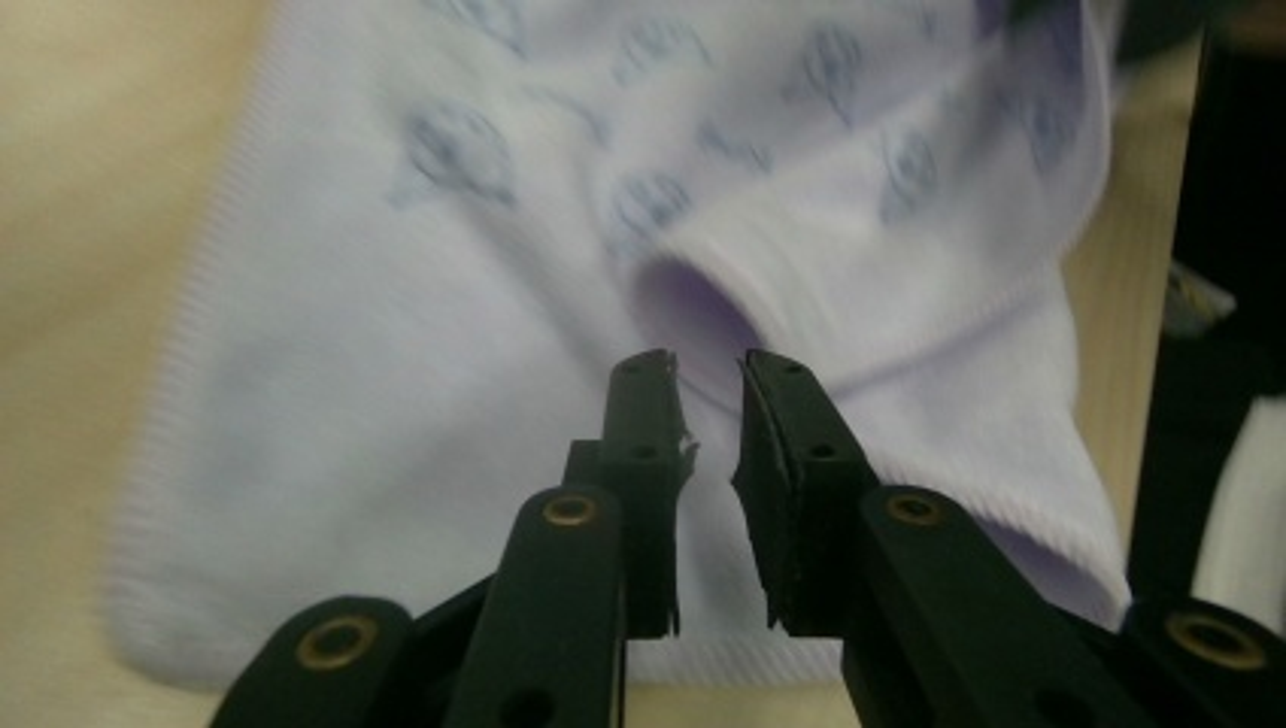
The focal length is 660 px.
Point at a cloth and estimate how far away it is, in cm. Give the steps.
Position in the image: (550, 186)
Edges: (172, 343), (1070, 338)
Span in pixels = √((1070 - 172)² + (343 - 338)²) = 898 px
Actual span ≈ 20.5 cm
Distance from the camera = focal length × actual span / span in pixels = 660 × 20.5 / 898 = 15.1 cm
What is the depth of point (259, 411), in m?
0.117
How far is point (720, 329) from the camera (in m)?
0.145
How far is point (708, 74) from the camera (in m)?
0.175
